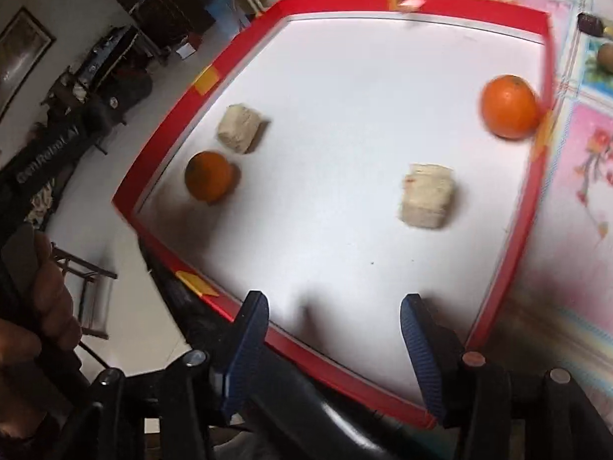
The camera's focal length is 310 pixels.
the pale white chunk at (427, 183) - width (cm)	2.0
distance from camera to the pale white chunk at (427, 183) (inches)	4.8
